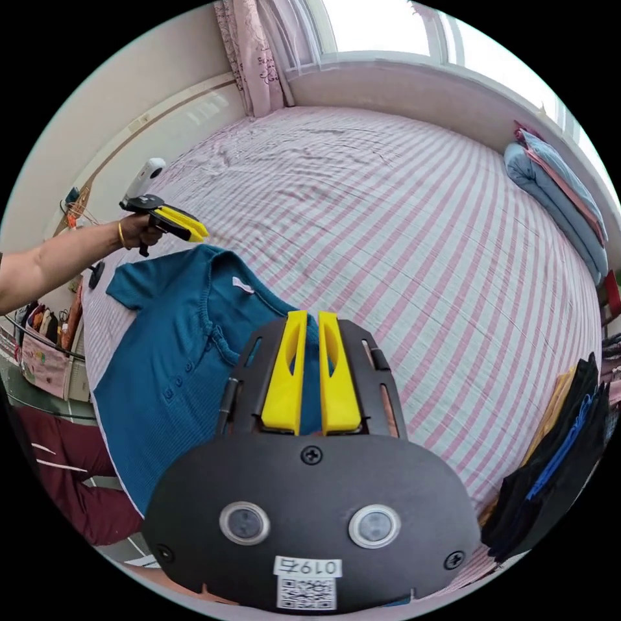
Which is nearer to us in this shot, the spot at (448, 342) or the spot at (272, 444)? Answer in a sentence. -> Between the spot at (448, 342) and the spot at (272, 444), the one more in the foreground is the spot at (272, 444).
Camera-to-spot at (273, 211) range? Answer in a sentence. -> The spot at (273, 211) has a depth from the camera of 369 mm.
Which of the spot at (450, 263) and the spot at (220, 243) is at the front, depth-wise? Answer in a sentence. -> Between the spot at (450, 263) and the spot at (220, 243), the one that comes first in depth is the spot at (450, 263).
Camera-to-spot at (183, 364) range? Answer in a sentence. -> The estimated depth of the spot at (183, 364) from the camera is 265 mm.
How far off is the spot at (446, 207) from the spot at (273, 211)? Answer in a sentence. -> A string stretched from the spot at (273, 211) to the spot at (446, 207) would measure 376 mm.
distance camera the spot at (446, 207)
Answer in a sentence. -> The z-distance from the camera to the spot at (446, 207) is 283 mm.
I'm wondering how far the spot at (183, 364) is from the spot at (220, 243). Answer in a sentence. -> The real-world distance between the spot at (220, 243) and the spot at (183, 364) is approximately 274 mm.
